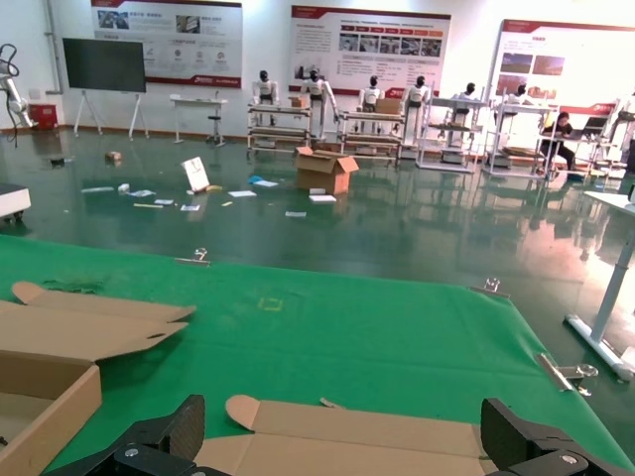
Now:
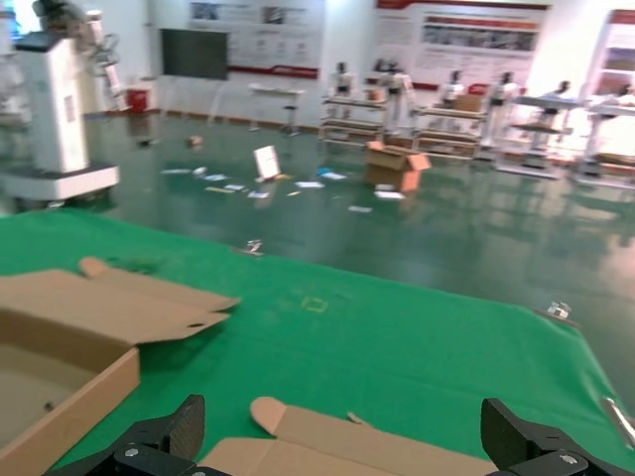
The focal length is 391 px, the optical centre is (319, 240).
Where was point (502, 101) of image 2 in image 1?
[418, 103]
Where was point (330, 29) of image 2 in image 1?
[249, 38]
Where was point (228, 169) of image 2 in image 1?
[155, 183]
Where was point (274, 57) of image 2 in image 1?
[193, 66]
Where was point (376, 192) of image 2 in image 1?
[309, 197]
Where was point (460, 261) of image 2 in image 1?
[396, 255]
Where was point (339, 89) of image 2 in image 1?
[263, 97]
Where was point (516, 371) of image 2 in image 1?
[463, 341]
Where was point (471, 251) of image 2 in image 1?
[405, 245]
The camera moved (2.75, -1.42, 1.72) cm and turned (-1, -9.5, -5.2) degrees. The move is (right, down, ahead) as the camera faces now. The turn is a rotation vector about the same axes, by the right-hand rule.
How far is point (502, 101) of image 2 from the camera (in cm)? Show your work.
In image 1: (418, 103)
Lens distortion: small
Without the rotation = (418, 103) rotated by (1, 9.5, 5.2) degrees = (505, 100)
Shift in x = 505 - 502 = 3 px, too small to triangulate
Estimated depth ≈ 538.2 cm
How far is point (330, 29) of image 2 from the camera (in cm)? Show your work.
In image 1: (249, 38)
Lens distortion: small
Without the rotation = (249, 38) rotated by (1, 9.5, 5.2) degrees = (333, 29)
Shift in x = 333 - 330 = 3 px, too small to triangulate
Estimated depth ≈ 587.4 cm
